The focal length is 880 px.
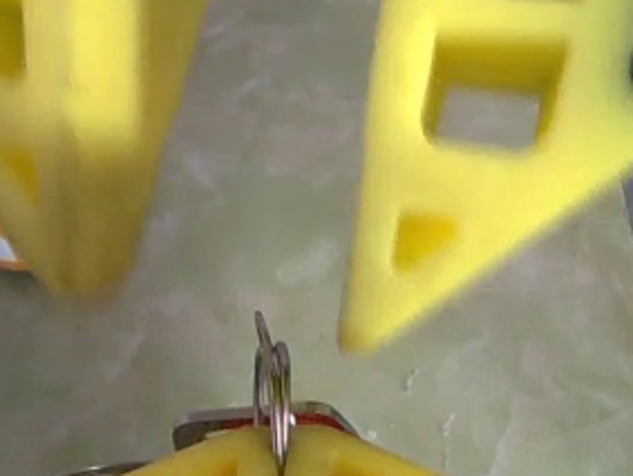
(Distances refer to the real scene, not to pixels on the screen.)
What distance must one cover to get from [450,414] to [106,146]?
20.2 cm

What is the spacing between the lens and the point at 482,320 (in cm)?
29.1

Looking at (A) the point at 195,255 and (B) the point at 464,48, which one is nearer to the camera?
(B) the point at 464,48

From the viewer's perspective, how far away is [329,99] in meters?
0.365

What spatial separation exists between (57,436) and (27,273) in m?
0.068

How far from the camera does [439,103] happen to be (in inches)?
2.98

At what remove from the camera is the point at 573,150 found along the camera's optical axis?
0.070 metres

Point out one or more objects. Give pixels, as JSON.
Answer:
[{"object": "red tag", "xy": [329, 416]}, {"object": "keyring", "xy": [271, 394]}]

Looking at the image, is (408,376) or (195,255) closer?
(408,376)

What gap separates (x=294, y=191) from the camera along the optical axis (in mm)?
332

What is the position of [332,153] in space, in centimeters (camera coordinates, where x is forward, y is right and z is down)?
(34.4, 0.6, -3.4)

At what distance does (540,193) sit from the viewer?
72mm

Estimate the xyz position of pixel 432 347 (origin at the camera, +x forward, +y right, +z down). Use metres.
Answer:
(0.286, 0.037, 0.034)

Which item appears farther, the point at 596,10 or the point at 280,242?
the point at 280,242

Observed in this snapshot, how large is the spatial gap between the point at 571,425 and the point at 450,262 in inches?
8.13

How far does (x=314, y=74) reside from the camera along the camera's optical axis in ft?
1.230

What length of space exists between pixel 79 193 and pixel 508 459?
20.4 cm

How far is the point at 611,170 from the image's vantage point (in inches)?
2.78
